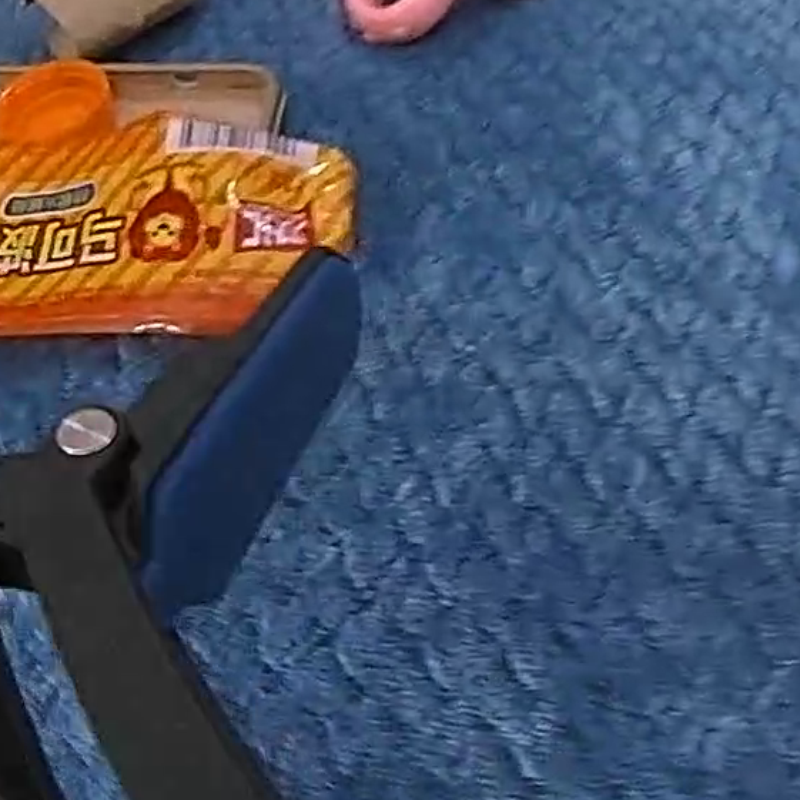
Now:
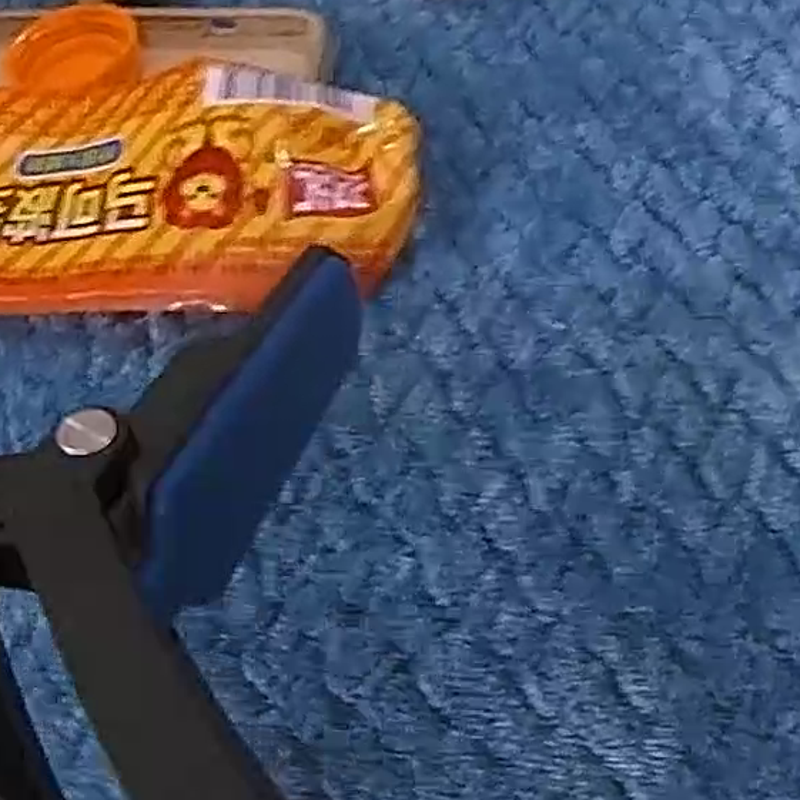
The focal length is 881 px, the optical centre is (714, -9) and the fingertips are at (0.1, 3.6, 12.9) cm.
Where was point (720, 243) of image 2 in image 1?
[622, 274]
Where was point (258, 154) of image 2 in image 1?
[212, 196]
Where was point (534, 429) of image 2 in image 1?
[442, 437]
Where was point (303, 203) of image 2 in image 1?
[250, 239]
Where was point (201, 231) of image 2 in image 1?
[161, 264]
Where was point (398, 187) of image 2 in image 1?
[335, 225]
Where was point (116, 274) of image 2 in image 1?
[88, 301]
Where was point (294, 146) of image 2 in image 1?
[244, 188]
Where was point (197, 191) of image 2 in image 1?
[158, 229]
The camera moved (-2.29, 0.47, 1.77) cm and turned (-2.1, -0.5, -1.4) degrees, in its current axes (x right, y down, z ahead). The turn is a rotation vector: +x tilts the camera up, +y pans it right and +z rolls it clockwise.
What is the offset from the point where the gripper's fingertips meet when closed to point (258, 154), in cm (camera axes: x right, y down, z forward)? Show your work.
In image 1: (212, 196)
Lens distortion: too large to triangulate
Estimated depth ~ 16.4 cm
Right of the camera ~ -9.5 cm
Down from the camera ~ 3.4 cm
Offset = (right, down, depth) - fingertips = (-9.5, 3.4, 16.4) - (0.1, 3.6, 12.9) = (-9.6, -0.2, 3.5) cm
Is that point where the fingertips would close? no
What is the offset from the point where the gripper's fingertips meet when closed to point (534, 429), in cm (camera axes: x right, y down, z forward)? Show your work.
In image 1: (442, 437)
Lens distortion: too large to triangulate
Estimated depth ~ 13.7 cm
Right of the camera ~ -3.1 cm
Down from the camera ~ 7.6 cm
Offset = (right, down, depth) - fingertips = (-3.1, 7.6, 13.7) - (0.1, 3.6, 12.9) = (-3.2, 4.0, 0.8) cm
Is that point where the fingertips would close? no
